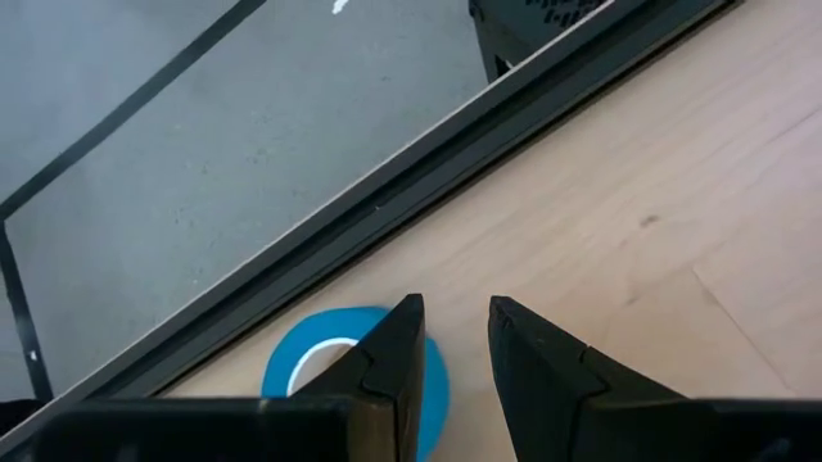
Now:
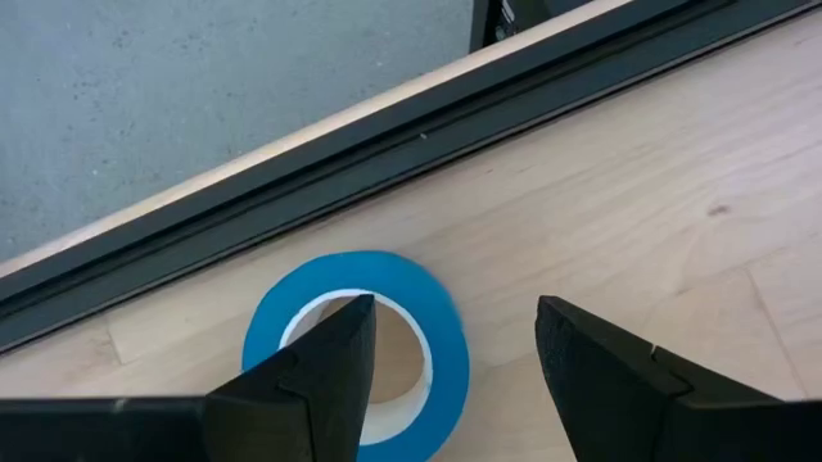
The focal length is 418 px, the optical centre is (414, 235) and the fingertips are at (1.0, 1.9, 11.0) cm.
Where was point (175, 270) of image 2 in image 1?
[210, 345]
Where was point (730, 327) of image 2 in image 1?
[688, 326]
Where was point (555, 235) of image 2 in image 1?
[507, 268]
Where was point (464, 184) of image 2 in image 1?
[427, 238]
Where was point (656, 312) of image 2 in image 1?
[613, 322]
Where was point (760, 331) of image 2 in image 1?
[722, 324]
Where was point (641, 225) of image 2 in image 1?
[581, 246]
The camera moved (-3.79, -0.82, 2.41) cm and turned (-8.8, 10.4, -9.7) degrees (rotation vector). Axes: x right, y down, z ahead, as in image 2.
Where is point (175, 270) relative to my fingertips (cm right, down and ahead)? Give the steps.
In image 1: (210, 345)
Lens distortion: small
Without the rotation = (210, 345) rotated by (8.8, -10.4, 9.7) degrees = (100, 242)
Disparity in x = 100 - 175 = -75 px
Pixels from centre = 100 - 414 = -314 px
Depth = (focal length * move right - pixels from centre * move ahead) / disparity = (418 * (-3.79) - (-314) * 2.41) / (-75) = (-1584.22 - (-756.74)) / (-75) = -827.48 / (-75) = 11.0 cm
Right of the camera = (x - centre x) * depth / focal length = (175 - 414) * 11.0 / 418 = -6.3 cm
Down from the camera = (y - centre y) * depth / focal length = (270 - 235) * 11.0 / 418 = 0.9 cm
Offset = (right, down, depth) - fingertips = (-6.3, 0.9, 11.0) - (1.0, 1.9, 11.0) = (-7.3, -1.0, 0.0) cm
Is that point where the fingertips would close? no
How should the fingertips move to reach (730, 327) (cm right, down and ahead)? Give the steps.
In image 1: (688, 326)
Lens distortion: small
Without the rotation = (688, 326) rotated by (8.8, -10.4, 9.7) degrees = (573, 289)
Disparity in x = 573 - 730 = -157 px
Pixels from centre = 573 - 414 = 159 px
Depth = (focal length * move right - pixels from centre * move ahead) / disparity = (418 * (-3.79) - 159 * 2.41) / (-157) = (-1584.22 - 383.19) / (-157) = -1967.41 / (-157) = 12.5 cm
Right of the camera ~ 9.6 cm
Down from the camera ~ 2.8 cm
Offset = (right, down, depth) - fingertips = (9.6, 2.8, 12.5) - (1.0, 1.9, 11.0) = (8.6, 0.9, 1.5) cm
Is that point where the fingertips would close? no
